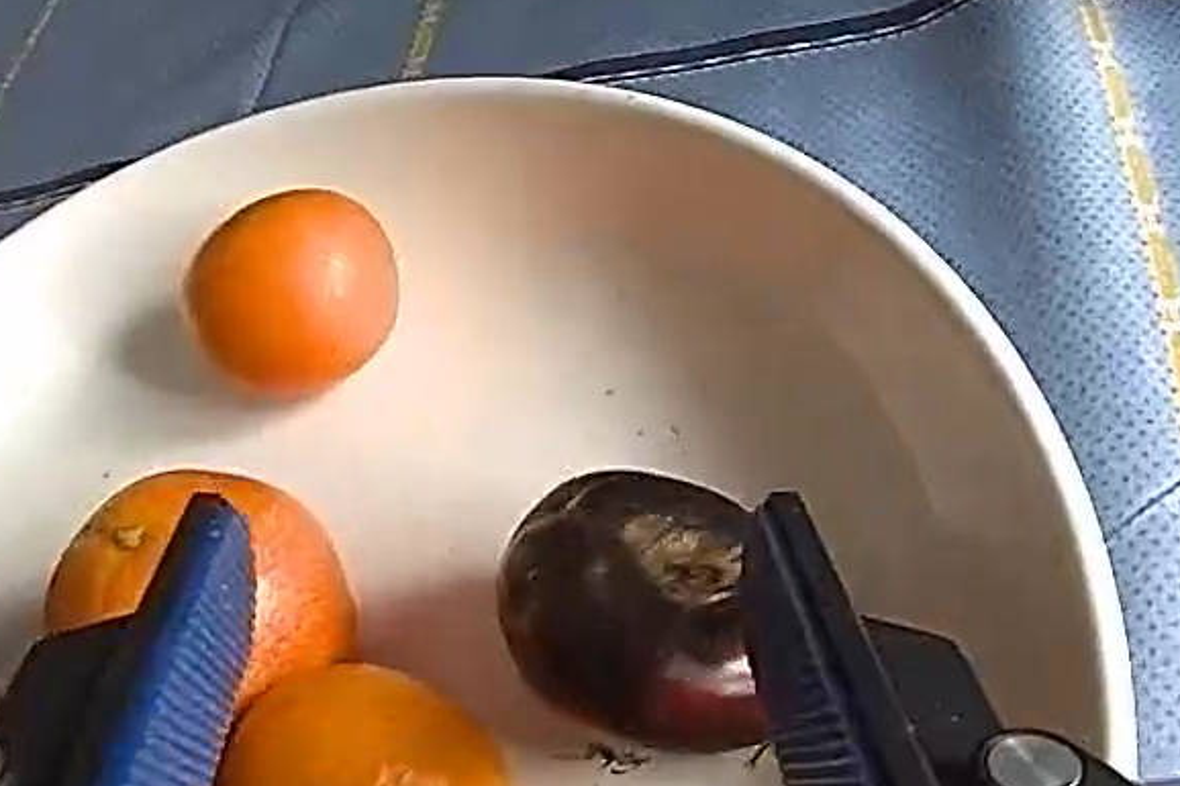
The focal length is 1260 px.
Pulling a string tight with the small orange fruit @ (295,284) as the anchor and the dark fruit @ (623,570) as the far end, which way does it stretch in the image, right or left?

Right.

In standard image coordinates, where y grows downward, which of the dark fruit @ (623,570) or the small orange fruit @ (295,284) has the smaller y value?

The small orange fruit.

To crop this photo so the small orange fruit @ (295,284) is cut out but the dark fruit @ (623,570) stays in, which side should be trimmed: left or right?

Left.

